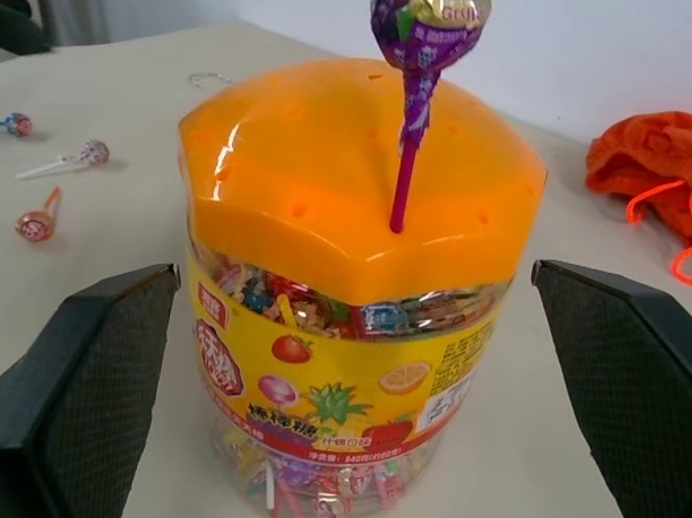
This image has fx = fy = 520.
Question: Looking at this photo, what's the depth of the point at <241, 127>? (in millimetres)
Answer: 182 millimetres

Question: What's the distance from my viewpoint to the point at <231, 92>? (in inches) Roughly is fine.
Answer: 8 inches

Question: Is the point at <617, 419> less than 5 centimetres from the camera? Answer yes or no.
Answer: no

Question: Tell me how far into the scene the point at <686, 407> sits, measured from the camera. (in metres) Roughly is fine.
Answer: 0.06 metres

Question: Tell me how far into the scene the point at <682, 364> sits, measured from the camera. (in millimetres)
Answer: 65 millimetres

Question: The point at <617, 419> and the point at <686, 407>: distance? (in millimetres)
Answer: 14 millimetres

